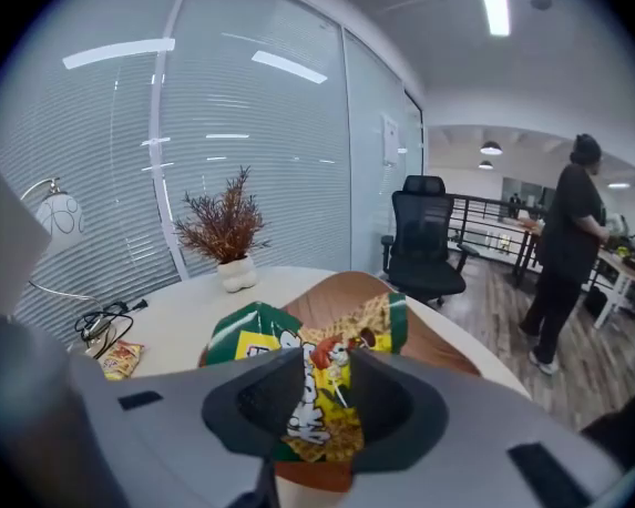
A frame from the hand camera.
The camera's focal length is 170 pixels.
[request] what depth is the spot at pixel 177,307 at
[reply] Approximately 35.0 cm.
[request] Is the spot at pixel 299,254 further away from the camera than the spot at pixel 417,249? Write 1 for yes and 0 for no.
[reply] 0
[request] Estimate the distance from the camera to the spot at pixel 328,168.
[reply] Roughly 96.7 cm from the viewpoint.
[request] Along the camera's viewing axis, how much farther is the spot at pixel 423,256 than the spot at pixel 298,109?
[reply] 47.9 cm more distance.
[request] distance from the spot at pixel 328,168 to the spot at pixel 299,254?
[reply] It comes to 55.8 cm.
[request] The spot at pixel 237,258 — depth?
[reply] 39.4 cm.
